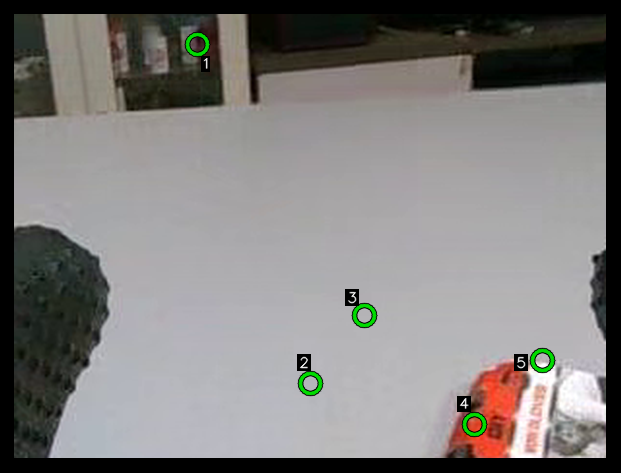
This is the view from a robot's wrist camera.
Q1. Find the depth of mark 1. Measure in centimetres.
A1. About 153.7 cm

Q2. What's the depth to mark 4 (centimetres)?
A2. About 32.8 cm

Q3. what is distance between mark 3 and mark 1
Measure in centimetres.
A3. About 120.7 cm

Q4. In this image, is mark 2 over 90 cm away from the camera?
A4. No

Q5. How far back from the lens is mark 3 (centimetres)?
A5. About 43.5 cm

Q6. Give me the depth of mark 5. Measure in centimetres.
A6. About 39.4 cm

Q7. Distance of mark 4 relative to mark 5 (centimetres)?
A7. About 8.2 cm

